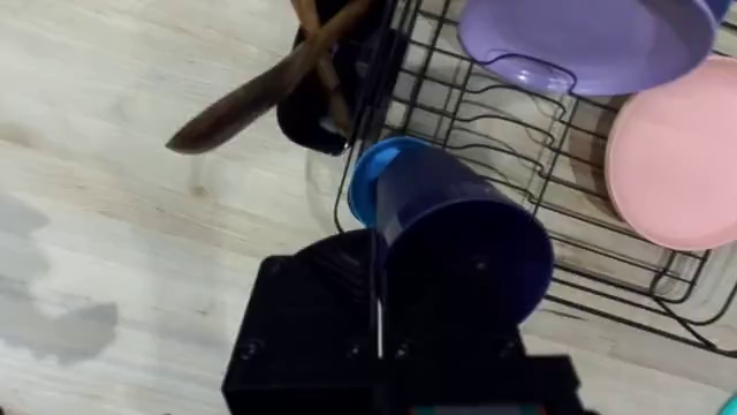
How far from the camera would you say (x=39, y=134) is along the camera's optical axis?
15.94 inches

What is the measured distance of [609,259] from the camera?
0.450 metres

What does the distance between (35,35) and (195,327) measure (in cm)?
31.9

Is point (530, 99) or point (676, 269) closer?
point (530, 99)

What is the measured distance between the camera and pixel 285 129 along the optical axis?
28.7cm

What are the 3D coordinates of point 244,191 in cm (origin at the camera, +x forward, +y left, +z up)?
(42.3, 12.9, 1.0)

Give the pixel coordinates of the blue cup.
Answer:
(386, 173)

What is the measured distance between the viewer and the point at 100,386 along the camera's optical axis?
45.7cm

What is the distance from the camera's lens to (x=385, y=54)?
1.140 ft

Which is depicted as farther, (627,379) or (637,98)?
(627,379)

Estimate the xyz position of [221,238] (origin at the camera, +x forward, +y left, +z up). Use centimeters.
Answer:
(43.1, 15.5, -3.7)

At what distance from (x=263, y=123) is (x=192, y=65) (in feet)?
0.275

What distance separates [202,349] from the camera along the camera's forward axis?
0.454 m

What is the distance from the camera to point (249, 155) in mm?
416

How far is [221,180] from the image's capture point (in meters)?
0.420

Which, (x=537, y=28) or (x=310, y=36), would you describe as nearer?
(x=310, y=36)

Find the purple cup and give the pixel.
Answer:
(466, 271)

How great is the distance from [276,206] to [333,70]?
17.0cm

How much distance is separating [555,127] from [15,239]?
1.816 ft
